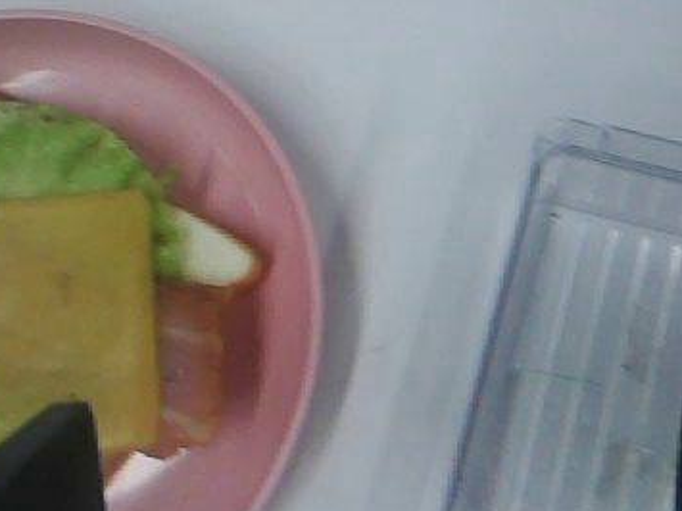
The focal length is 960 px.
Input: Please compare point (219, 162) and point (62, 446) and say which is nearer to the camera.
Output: Point (62, 446)
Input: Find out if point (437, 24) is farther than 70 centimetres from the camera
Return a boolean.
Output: False
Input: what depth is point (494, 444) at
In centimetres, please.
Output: About 31.8 centimetres
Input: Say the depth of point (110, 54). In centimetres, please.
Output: About 32.4 centimetres
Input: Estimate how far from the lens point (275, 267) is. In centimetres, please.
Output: About 32.0 centimetres
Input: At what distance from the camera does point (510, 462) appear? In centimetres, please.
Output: About 31.7 centimetres
